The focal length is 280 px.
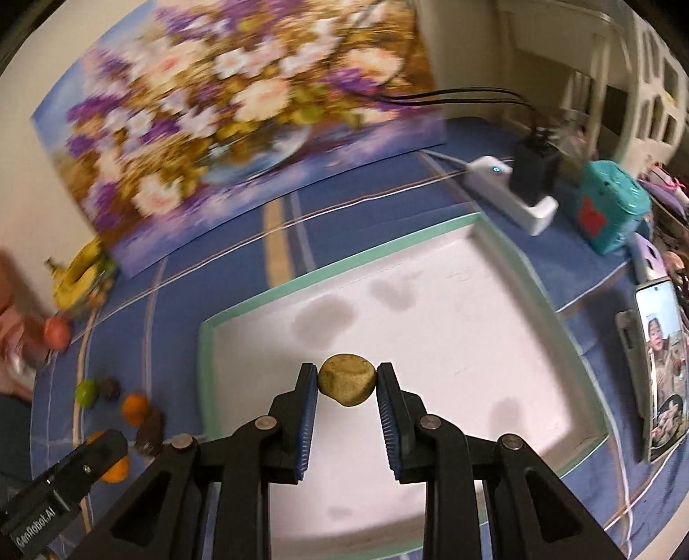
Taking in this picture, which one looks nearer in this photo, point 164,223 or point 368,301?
point 368,301

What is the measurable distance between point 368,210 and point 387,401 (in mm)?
262

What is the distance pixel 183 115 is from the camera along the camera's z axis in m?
0.270

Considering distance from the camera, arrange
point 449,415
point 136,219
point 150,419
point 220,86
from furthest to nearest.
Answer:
point 136,219, point 220,86, point 150,419, point 449,415

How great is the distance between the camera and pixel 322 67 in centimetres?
27.7

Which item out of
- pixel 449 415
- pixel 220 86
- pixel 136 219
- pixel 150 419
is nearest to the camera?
pixel 449 415

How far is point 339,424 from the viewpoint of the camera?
191 millimetres

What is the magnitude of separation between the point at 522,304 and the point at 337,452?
0.197 metres

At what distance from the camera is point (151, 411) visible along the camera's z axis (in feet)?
0.757

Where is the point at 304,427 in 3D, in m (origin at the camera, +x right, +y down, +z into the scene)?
(-0.012, 0.044, 0.074)

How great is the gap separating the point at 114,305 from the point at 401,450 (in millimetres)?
517

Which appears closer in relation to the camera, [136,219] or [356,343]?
[356,343]

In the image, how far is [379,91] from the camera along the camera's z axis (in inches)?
12.23

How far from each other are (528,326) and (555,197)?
21.0cm

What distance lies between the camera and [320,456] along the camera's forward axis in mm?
179

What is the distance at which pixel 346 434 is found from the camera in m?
0.186

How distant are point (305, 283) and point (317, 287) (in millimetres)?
13

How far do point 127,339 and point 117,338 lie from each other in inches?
1.38

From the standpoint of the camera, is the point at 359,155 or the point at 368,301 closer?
the point at 368,301

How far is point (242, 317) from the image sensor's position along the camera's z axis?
0.832 feet

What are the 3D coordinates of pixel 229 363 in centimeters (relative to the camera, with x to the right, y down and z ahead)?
(-11.3, 8.0, 24.3)

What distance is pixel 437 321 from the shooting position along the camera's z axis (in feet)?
0.721

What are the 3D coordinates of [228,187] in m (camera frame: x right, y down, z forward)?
(-0.165, -0.134, 0.353)
